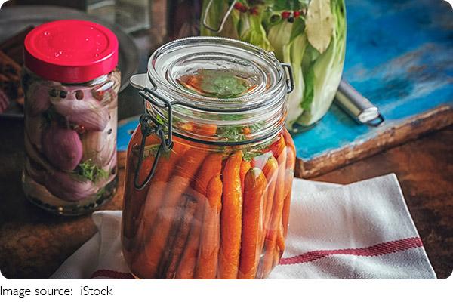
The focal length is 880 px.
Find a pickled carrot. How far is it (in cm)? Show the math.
Location: (275, 211)
Edges: (264, 276), (282, 137)
Apparent span = √((282 − 264)² + (276 − 137)²) = 140 px
Physical span ≈ 10.0 cm
Distance from the camera = focal length × physical span / apparent span = 880 × 10.0 / 140 = 62.9 cm
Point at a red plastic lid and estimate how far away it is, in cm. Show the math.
Location: (70, 50)
Edges: (24, 50), (117, 50)
Apparent span = 117 − 24 = 93 px
Physical span ≈ 6.9 cm
Distance from the camera = focal length × physical span / apparent span = 880 × 6.9 / 93 = 65.3 cm
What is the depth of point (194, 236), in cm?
60.2
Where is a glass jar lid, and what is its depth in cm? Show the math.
Location: (215, 90)
Edges: (130, 78), (285, 100)
Apparent span = √((285 − 130)² + (100 − 78)²) = 157 px
Physical span ≈ 10.4 cm
Distance from the camera = focal length × physical span / apparent span = 880 × 10.4 / 157 = 58.3 cm
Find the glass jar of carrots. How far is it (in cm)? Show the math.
Location: (210, 164)
Edges: (196, 277), (223, 39)
Apparent span = √((223 − 196)² + (277 − 39)²) = 240 px
Physical span ≈ 16.3 cm
Distance from the camera = focal length × physical span / apparent span = 880 × 16.3 / 240 = 59.8 cm
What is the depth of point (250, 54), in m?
0.627
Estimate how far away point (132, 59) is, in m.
0.862
